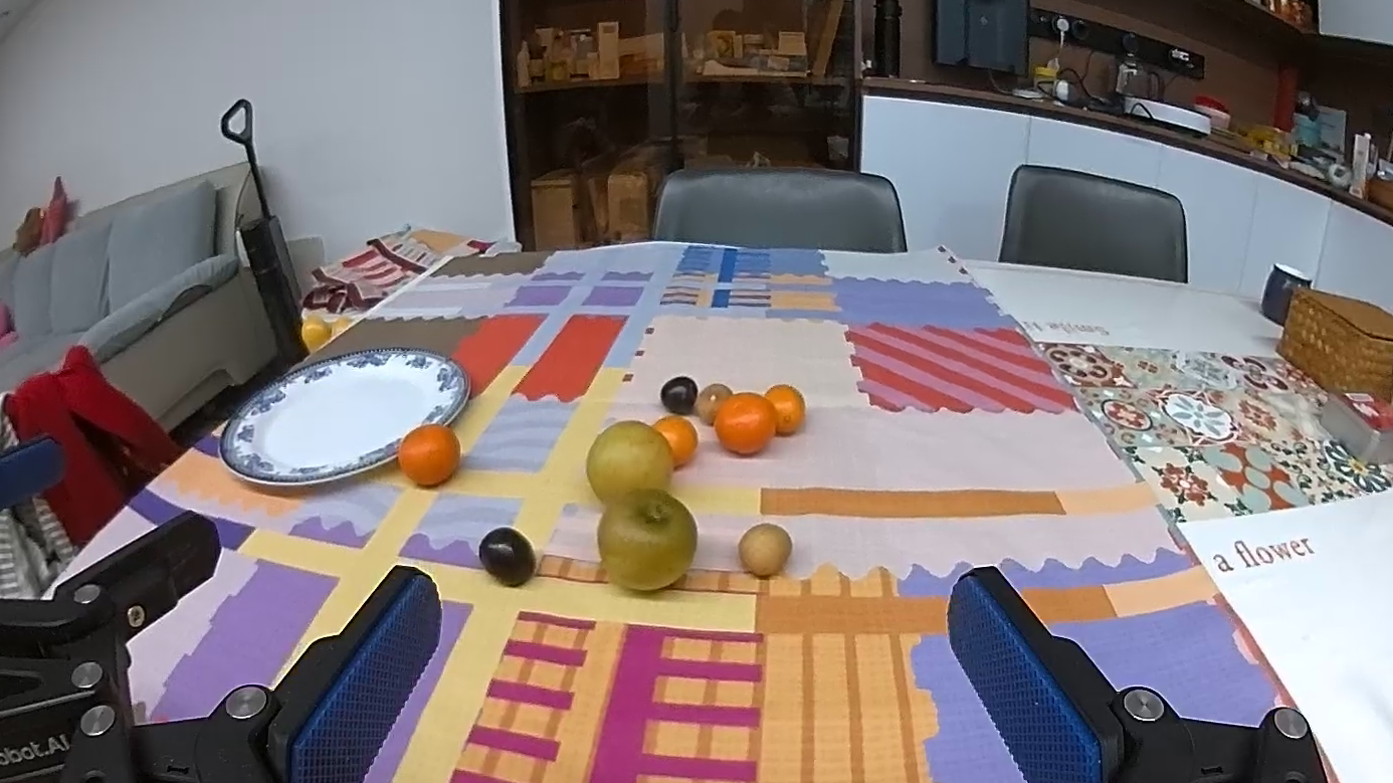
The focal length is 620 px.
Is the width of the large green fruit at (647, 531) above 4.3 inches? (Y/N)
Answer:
N
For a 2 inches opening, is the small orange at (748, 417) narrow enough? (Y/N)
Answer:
Y
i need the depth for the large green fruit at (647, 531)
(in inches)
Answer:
Roughly 10.8 inches from the viewpoint.
